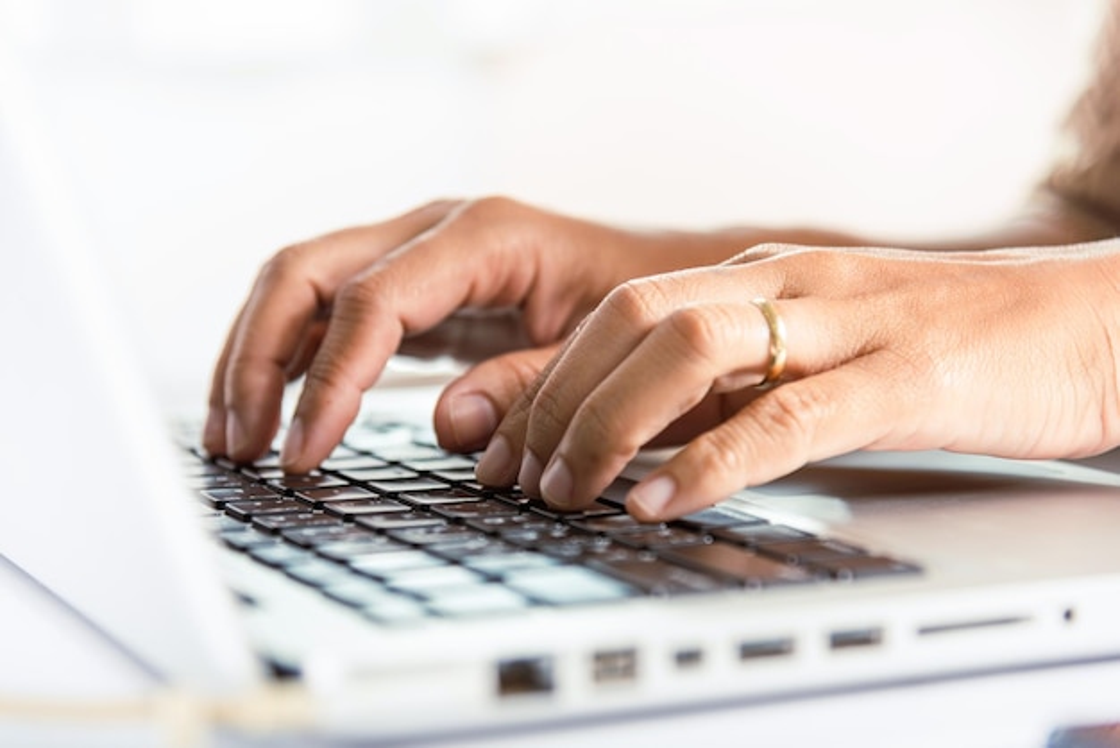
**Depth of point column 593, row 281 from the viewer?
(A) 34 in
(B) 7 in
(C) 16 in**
A

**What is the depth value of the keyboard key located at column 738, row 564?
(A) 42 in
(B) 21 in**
B

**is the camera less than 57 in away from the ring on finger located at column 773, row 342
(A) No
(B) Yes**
B

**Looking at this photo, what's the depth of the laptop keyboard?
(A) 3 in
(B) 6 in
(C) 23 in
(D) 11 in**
C

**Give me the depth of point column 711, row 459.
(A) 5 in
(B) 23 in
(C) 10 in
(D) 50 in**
B

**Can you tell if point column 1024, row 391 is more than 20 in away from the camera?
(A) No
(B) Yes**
B

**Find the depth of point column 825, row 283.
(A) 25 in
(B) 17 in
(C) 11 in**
A

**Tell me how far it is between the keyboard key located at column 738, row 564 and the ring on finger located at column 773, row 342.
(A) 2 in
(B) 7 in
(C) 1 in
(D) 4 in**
D

